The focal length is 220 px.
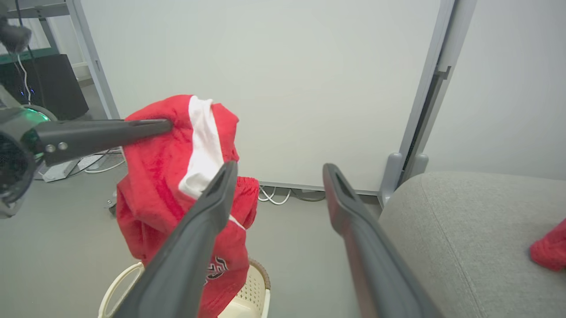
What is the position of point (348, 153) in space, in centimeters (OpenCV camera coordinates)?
(21.8, -1.4, 69.8)

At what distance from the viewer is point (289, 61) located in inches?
22.83

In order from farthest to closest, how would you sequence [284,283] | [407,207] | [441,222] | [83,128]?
[284,283] → [407,207] → [441,222] → [83,128]

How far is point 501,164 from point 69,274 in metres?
1.313

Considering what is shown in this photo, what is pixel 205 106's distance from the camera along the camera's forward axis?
6.64 inches

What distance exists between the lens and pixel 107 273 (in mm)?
588

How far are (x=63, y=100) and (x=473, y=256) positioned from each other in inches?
87.60

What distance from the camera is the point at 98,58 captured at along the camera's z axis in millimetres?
658

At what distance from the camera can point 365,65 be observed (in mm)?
557

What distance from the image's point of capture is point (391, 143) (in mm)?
658

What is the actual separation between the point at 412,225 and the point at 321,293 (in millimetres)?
327

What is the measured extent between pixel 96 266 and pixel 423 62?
3.470ft

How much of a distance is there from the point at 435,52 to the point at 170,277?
683 mm

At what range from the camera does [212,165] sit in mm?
155

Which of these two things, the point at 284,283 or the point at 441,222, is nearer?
the point at 441,222

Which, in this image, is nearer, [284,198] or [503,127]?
[503,127]

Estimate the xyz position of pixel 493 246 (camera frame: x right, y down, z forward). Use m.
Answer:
(0.264, 0.110, 0.254)

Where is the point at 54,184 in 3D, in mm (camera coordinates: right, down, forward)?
(-1021, 121, 932)

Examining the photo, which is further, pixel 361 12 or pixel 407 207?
pixel 361 12

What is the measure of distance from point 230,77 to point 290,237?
0.526m

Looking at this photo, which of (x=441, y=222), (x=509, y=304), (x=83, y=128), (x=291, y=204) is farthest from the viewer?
(x=291, y=204)

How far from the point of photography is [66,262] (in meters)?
0.612

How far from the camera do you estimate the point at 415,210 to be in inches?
14.24
